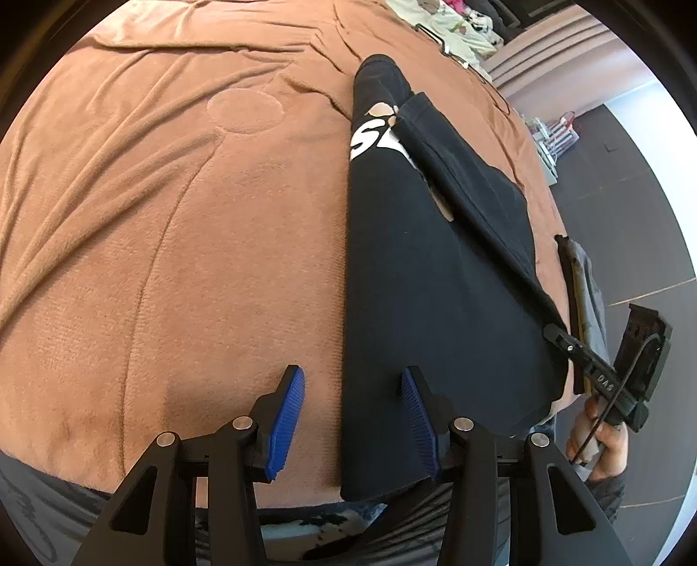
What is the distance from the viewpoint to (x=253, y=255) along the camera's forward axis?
12.9cm

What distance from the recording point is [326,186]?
16.5 centimetres

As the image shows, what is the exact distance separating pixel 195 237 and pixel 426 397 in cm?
12.5

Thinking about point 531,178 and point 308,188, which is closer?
point 308,188

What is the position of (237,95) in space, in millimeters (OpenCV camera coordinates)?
(-86, -157, 146)

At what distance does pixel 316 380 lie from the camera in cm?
13.2

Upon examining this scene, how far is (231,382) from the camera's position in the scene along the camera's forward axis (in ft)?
0.360

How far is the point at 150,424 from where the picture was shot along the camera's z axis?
0.084 metres

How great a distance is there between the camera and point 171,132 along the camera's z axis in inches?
4.46

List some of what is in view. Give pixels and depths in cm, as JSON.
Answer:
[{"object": "T-shirt", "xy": [435, 278], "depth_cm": 16.3}, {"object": "rust-brown blanket", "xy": [174, 217], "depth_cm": 10.9}]

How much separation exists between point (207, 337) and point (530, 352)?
25.8 cm

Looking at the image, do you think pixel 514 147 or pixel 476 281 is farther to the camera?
pixel 514 147

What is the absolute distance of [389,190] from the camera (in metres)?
0.159

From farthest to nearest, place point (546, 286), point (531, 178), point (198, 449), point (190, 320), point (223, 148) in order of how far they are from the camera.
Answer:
1. point (531, 178)
2. point (546, 286)
3. point (223, 148)
4. point (190, 320)
5. point (198, 449)

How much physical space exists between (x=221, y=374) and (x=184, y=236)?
0.069 meters

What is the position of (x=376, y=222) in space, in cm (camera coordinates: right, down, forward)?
(1.6, -4.7, 15.5)

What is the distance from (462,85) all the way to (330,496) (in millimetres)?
726

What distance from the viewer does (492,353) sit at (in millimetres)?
181
